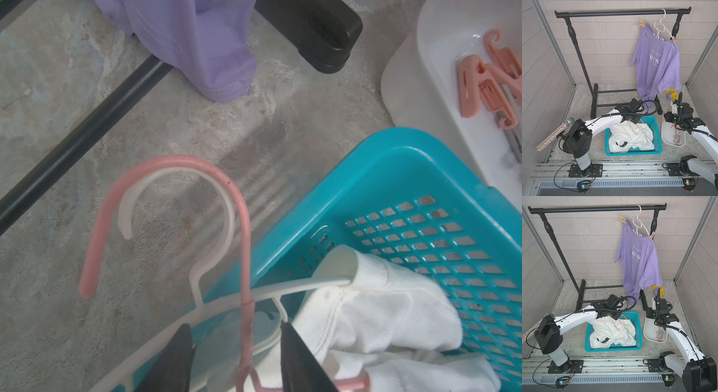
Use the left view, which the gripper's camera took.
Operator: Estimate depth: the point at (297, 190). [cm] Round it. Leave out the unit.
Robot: 22
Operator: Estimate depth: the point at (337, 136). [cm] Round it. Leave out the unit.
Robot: 23
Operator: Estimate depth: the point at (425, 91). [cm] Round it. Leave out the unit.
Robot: 19
